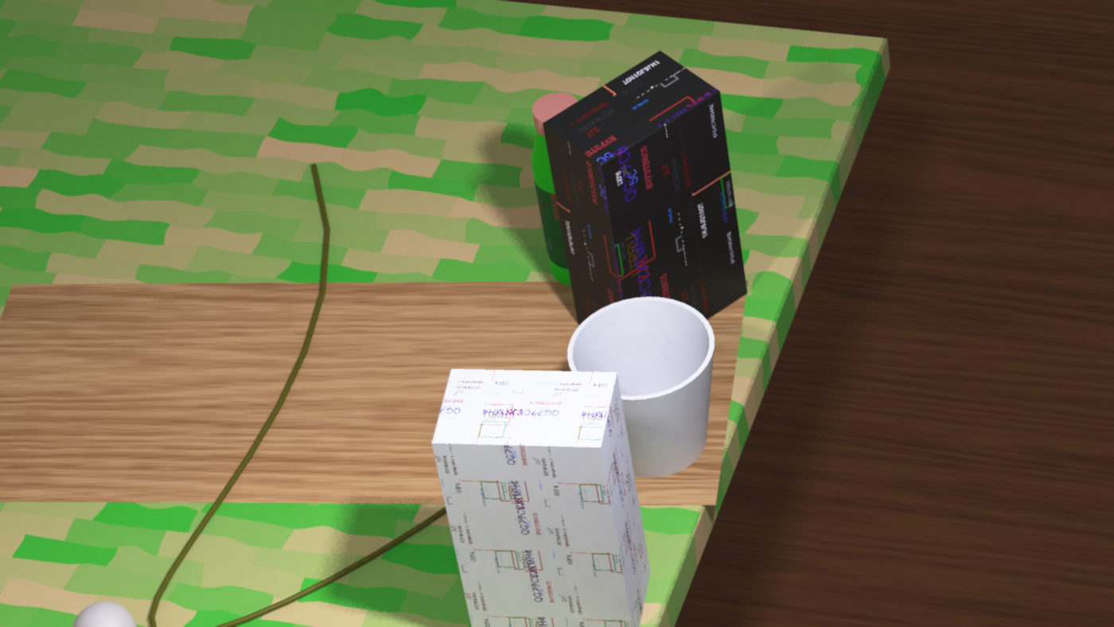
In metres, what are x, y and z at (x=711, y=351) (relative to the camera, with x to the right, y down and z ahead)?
(0.095, 0.023, 2.422)

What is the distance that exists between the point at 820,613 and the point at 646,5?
2.684ft

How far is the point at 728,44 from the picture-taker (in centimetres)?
276.4

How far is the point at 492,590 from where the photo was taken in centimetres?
235.0

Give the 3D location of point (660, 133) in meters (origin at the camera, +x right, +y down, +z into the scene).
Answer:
(0.064, -0.111, 2.443)

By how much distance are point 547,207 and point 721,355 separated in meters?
0.149

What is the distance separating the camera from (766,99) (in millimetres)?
2716

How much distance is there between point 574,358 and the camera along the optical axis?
2.439m

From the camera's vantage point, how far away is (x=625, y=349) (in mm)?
2481

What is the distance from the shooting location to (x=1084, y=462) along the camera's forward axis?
329.3 centimetres

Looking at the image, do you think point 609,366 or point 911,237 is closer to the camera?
point 609,366

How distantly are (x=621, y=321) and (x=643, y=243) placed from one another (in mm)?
52

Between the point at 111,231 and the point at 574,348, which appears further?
the point at 111,231

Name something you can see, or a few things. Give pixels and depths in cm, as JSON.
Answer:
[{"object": "box", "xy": [647, 192], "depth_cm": 246.2}]

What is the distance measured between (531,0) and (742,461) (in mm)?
678

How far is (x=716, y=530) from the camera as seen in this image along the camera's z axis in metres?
3.292

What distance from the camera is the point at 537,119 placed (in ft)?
8.269
